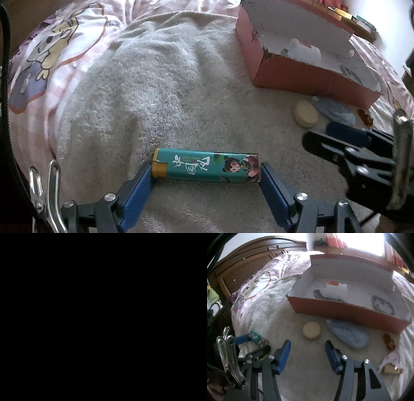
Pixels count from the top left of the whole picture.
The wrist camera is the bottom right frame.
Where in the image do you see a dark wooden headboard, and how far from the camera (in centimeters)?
(252, 266), 54.9 centimeters

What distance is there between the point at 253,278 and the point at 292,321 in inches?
19.93

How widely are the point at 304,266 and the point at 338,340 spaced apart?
39.7 cm

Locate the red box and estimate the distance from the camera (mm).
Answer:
(336, 310), 122 mm

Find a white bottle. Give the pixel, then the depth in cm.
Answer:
(336,289), 14.2 cm

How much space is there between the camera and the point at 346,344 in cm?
11.7

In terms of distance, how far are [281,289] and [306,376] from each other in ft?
0.862

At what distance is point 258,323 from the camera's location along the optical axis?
184 millimetres

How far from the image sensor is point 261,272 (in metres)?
0.429

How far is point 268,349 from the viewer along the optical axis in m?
0.131

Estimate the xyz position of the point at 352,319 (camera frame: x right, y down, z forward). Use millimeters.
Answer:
(78, -3, 122)

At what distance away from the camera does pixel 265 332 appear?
17.1 centimetres

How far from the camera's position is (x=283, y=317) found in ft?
0.597

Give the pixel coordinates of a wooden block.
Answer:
(392, 370)

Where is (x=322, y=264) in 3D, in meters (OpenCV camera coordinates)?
(0.046, -0.179, 0.196)

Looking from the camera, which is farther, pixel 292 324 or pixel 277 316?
pixel 277 316

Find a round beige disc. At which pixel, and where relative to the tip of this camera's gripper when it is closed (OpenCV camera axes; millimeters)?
(311, 328), offset (7, -24, 7)

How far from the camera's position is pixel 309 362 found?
0.384ft

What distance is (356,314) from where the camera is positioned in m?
0.106

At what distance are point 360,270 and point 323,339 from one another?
0.743 feet

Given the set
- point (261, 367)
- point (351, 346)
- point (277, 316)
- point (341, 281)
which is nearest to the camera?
point (261, 367)

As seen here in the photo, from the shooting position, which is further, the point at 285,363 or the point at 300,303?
the point at 300,303
